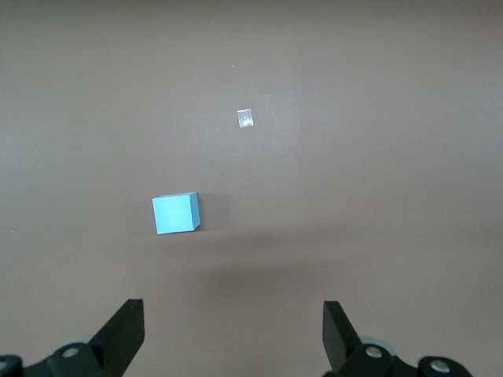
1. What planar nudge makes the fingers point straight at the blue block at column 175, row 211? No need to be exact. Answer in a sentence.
It needs 12 centimeters to the left and 0 centimeters up.
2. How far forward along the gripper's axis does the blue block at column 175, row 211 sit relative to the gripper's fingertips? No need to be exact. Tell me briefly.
33 centimeters or so.
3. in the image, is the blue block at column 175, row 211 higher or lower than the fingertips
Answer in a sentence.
The blue block at column 175, row 211 is higher in the image.
